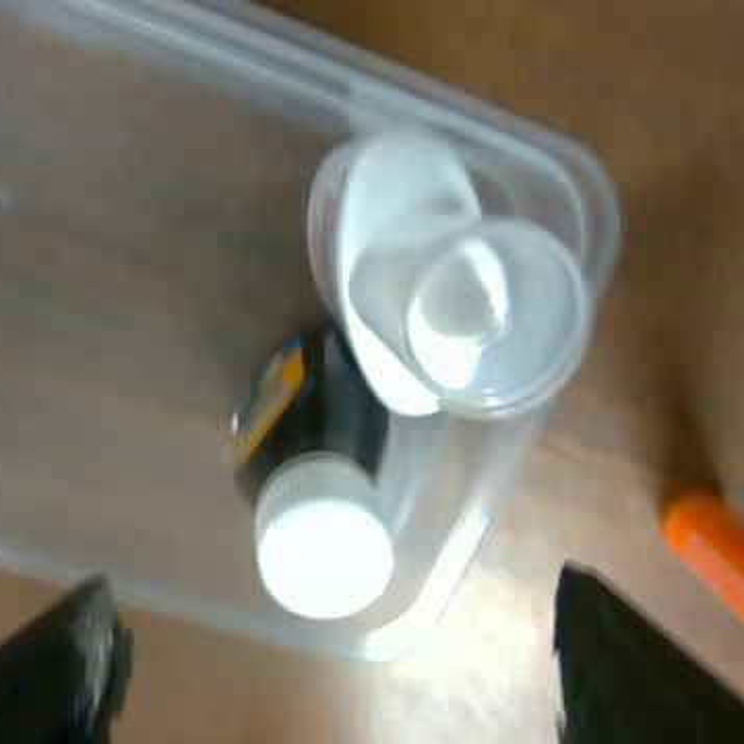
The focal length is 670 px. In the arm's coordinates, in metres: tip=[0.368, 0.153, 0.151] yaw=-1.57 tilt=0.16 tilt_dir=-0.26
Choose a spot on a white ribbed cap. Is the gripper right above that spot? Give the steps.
White ribbed cap: pixel (323, 536)
Spot straight below the gripper: (297, 413)
Gap right in the picture ~ 0.005 m
Gap up in the picture ~ -0.014 m
Picture right, in the arm's axes = (cos(yaw), sin(yaw)) = (cos(-1.57), sin(-1.57)) = (0.001, -1.000)
Picture up, in the arm's axes = (-sin(yaw), cos(yaw)) = (1.000, 0.001)
Move = gap right * picture right + gap up * picture up = 0.005 * (0.001, -1.000) + (-0.014) * (1.000, 0.001) = (-0.014, -0.005) m
Target = tip + move = (0.368, 0.153) + (-0.014, -0.005) = (0.354, 0.148) m
Length of the move = sqrt((-0.014)**2 + (-0.005)**2) = 0.015 m
Lined up (within 0.02 m)? 0.015 < 0.02, so yes
